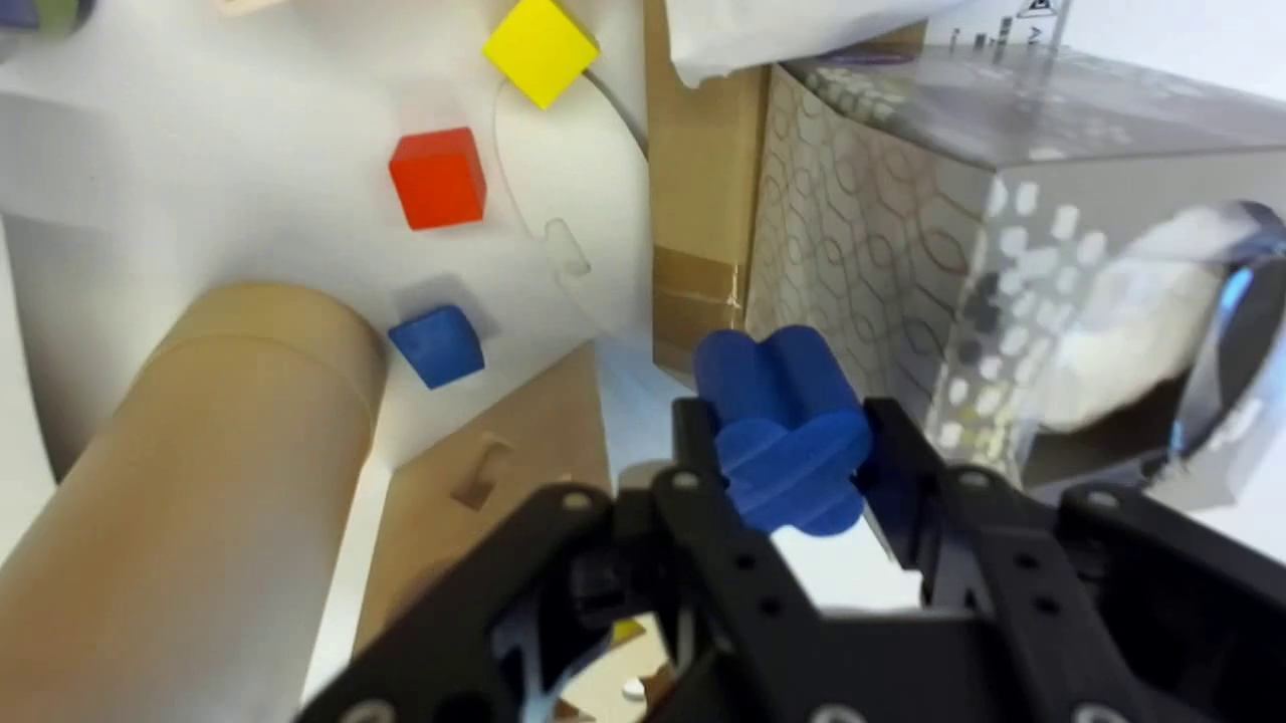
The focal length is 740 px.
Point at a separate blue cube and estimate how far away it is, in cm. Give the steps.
Location: (440, 345)
Endpoints: (407, 361), (475, 331)
Size in pixels = √((475 - 407)² + (361 - 331)²) = 74 px
Physical size ≈ 3.3 cm
Distance = focal length × physical size / size in pixels = 740 × 3.3 / 74 = 33.0 cm
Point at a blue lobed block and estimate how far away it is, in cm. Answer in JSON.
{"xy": [794, 482], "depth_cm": 15.5}
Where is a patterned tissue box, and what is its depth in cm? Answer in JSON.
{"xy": [904, 250], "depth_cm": 17.8}
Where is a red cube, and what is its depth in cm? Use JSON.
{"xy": [440, 181], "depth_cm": 27.7}
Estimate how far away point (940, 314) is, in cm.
16.6
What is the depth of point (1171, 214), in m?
0.156
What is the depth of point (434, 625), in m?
0.091
